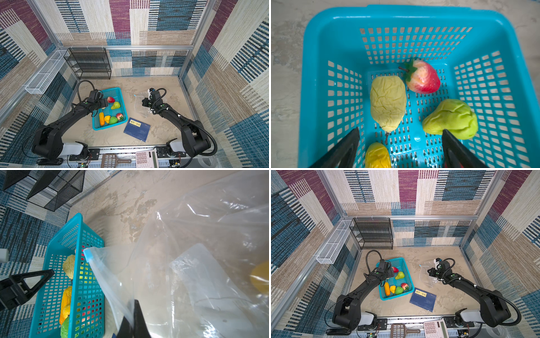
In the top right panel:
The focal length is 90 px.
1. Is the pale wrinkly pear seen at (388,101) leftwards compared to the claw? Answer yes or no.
yes
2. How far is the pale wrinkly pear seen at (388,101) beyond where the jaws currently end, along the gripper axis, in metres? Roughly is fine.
around 0.05 metres
